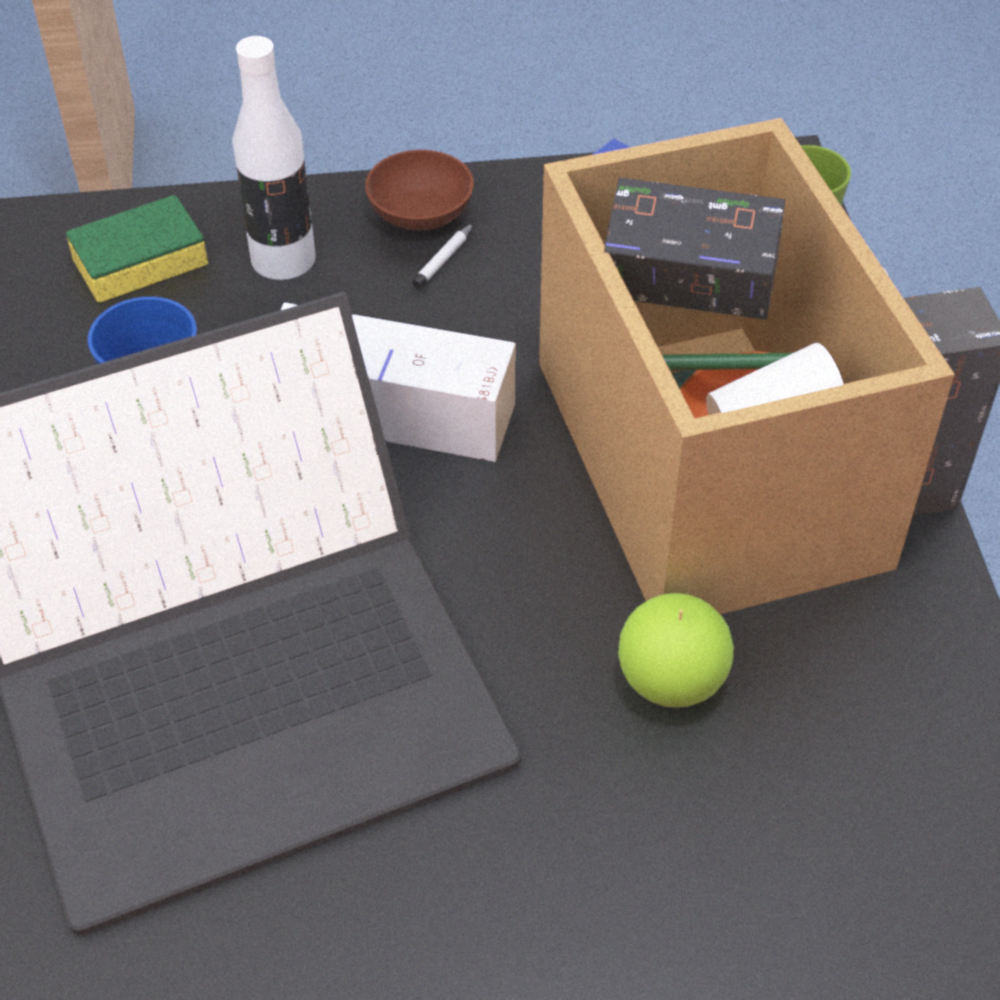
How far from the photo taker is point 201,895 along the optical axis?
1.123 metres

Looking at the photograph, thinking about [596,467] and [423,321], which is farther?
[423,321]

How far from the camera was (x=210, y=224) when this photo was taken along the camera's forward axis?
157.1cm

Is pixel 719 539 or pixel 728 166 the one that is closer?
pixel 719 539

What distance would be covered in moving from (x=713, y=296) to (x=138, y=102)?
75.92 inches

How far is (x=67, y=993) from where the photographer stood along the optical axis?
107.8 centimetres

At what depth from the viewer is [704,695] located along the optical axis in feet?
3.887

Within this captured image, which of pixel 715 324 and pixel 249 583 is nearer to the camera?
pixel 249 583

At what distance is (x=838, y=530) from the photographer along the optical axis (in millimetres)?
1236

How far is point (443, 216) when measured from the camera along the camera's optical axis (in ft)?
5.015

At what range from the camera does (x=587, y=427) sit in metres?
1.336

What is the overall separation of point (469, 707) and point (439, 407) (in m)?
0.266

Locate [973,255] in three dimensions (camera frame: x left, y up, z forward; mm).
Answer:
(-762, 394, 2649)

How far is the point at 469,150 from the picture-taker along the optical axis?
2.825 metres

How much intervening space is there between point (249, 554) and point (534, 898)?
34.7 cm

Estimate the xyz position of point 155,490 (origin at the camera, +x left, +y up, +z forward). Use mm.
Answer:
(257, 7, 1229)

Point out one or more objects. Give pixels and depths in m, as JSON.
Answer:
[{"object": "bowl", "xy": [419, 189], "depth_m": 1.597}, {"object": "box", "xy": [695, 246], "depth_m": 1.208}]

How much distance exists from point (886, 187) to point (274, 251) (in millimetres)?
1554
